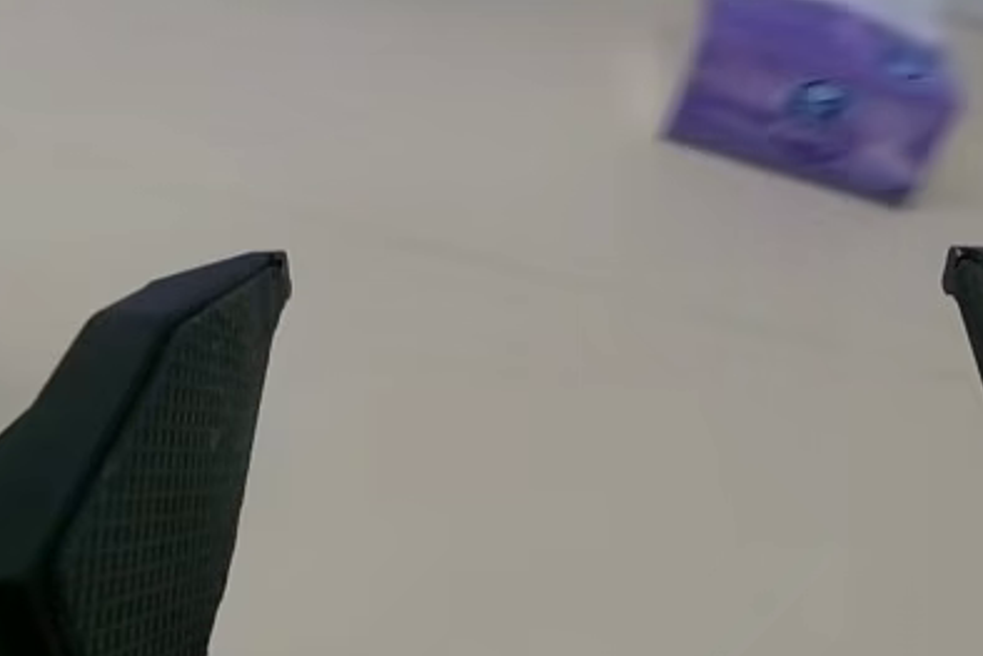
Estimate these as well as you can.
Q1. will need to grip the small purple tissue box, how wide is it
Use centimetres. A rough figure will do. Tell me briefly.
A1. To grasp the small purple tissue box, the gripper must open about 8 cm.

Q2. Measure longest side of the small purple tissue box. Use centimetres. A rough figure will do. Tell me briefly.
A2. The physical length of the small purple tissue box comes to roughly 12 cm.

